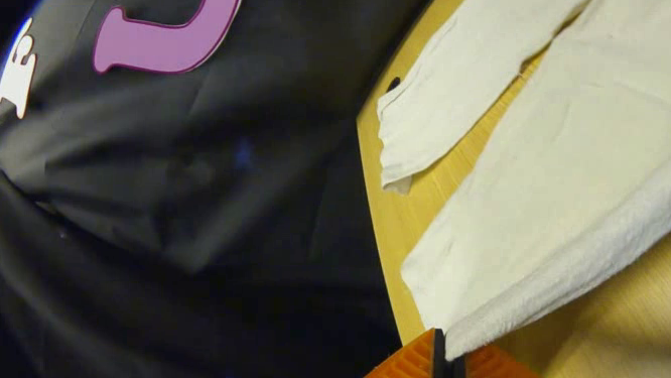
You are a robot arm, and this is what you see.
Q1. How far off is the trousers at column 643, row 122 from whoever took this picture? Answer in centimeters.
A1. 12

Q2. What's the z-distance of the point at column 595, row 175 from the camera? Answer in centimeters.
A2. 14

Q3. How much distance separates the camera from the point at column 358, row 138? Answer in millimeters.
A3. 681

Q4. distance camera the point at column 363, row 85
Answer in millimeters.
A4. 621

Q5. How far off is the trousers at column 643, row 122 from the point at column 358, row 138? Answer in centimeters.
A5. 58

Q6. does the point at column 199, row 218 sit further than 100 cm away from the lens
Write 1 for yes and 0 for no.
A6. 0

